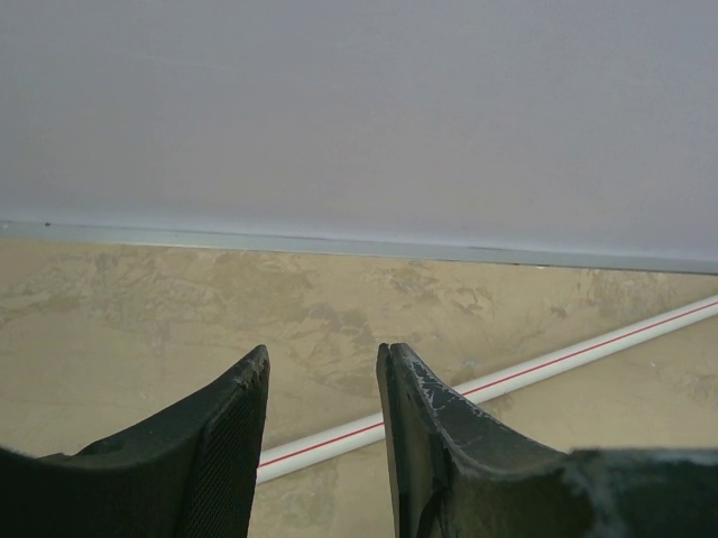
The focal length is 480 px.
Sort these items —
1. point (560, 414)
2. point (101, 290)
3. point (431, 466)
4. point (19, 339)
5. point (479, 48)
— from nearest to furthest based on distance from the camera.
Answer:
point (431, 466), point (479, 48), point (19, 339), point (101, 290), point (560, 414)

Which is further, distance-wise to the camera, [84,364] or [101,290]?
[101,290]

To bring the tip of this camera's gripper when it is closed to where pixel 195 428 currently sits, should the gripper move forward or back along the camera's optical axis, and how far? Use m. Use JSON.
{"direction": "back", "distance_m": 0.066}

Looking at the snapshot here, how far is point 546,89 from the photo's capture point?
1.476 feet

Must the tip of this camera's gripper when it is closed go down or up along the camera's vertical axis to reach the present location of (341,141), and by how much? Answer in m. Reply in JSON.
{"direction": "up", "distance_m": 0.154}

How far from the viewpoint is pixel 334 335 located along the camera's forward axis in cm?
53.0

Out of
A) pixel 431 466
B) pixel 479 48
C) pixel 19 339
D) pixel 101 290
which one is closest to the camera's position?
pixel 431 466

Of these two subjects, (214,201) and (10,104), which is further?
(214,201)

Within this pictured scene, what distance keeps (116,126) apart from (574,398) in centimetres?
56.6

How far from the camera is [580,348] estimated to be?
23.04 inches

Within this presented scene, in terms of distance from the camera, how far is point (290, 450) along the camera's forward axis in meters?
0.436

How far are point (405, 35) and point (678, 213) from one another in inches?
18.78

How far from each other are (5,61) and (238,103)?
0.602 ft

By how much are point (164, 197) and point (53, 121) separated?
0.128 metres

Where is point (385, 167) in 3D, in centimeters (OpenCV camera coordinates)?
(2.8, -10.9, 52.1)

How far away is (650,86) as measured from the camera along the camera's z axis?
1.506 feet

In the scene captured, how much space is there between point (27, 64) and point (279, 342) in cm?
33.0

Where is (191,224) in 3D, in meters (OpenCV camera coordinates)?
(-0.197, -0.052, 0.566)

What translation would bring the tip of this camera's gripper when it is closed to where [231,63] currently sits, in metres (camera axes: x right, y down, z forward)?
(-0.099, -0.198, 0.254)

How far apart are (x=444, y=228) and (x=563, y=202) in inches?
5.89

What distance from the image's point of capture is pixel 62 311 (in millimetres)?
478

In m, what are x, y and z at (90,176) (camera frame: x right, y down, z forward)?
(-0.279, -0.096, 0.497)

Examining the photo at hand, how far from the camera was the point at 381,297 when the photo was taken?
1.872 ft

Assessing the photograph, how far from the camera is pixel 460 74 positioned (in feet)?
1.407

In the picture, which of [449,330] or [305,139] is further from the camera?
[449,330]

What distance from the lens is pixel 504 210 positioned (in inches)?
23.72

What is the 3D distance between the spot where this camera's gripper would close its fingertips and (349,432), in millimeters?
334
